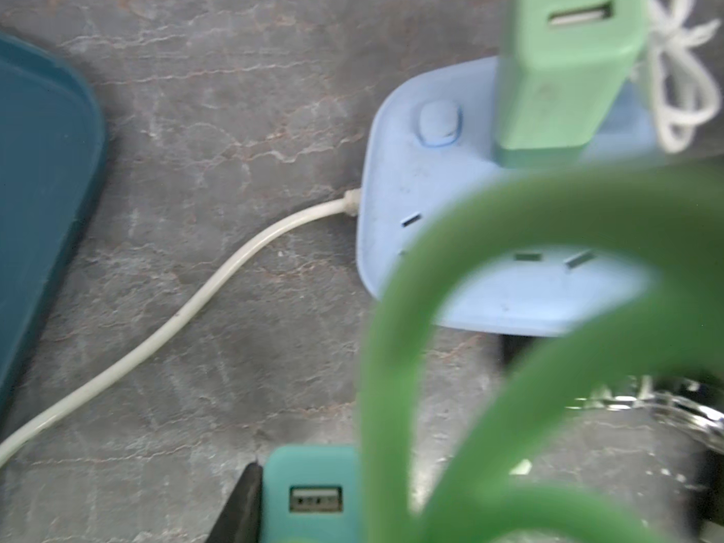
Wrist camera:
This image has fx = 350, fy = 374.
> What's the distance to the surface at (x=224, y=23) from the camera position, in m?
0.165
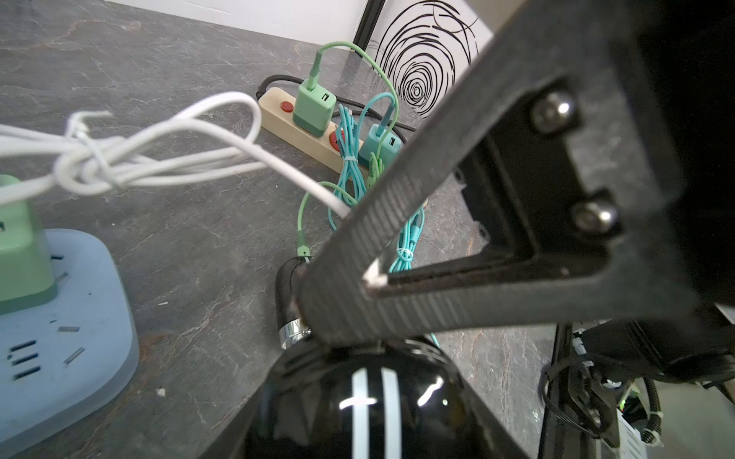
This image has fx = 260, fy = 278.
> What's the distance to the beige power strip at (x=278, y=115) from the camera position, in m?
0.318
